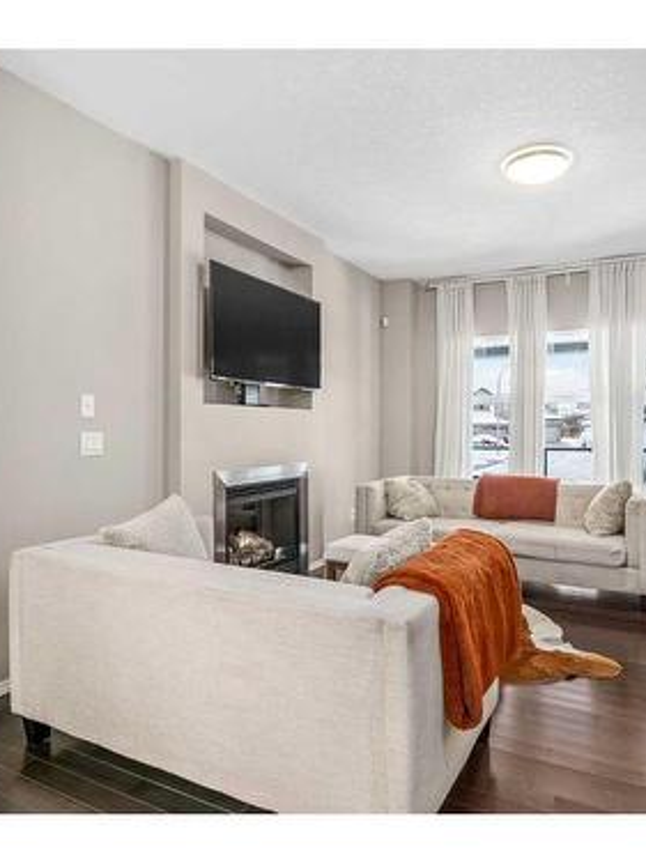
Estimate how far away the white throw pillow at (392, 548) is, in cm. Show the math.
Opposite edges: (341, 581), (431, 521)
Actual span ≈ 35.1 cm
Apparent span = √((431 − 341)² + (581 − 521)²) = 108 px
Focal length ≈ 530 px
Depth = focal length × actual span ÷ apparent span = 530 × 35.1 ÷ 108 = 172.2 cm
